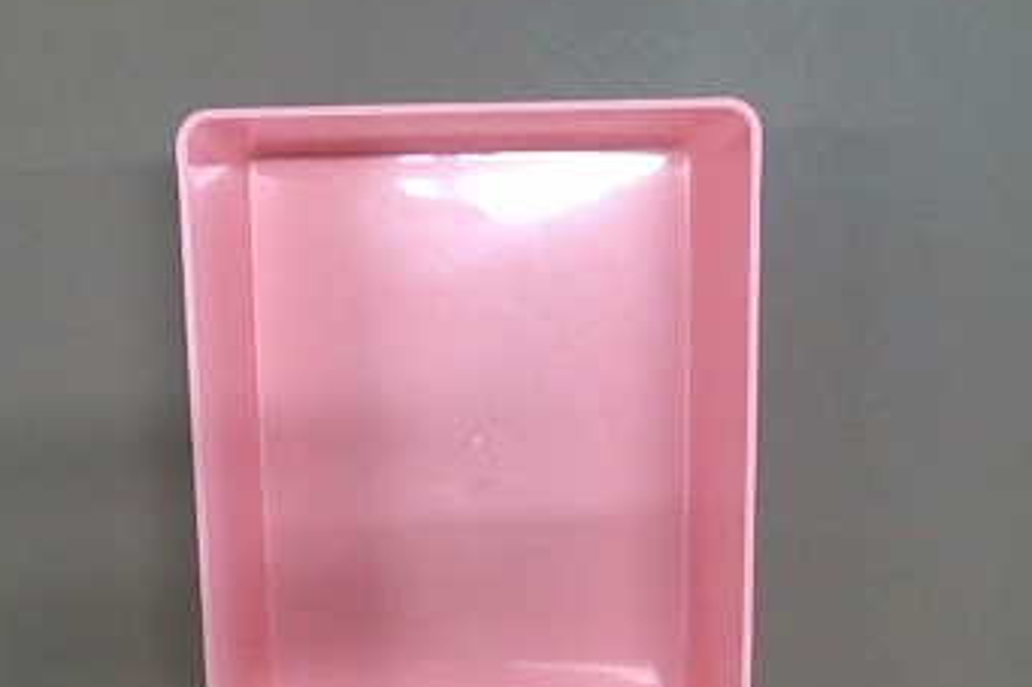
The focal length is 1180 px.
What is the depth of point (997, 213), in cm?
57.7
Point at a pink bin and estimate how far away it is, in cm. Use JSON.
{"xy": [470, 319], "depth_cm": 59.3}
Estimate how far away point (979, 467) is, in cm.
59.9
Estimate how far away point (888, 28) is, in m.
0.56
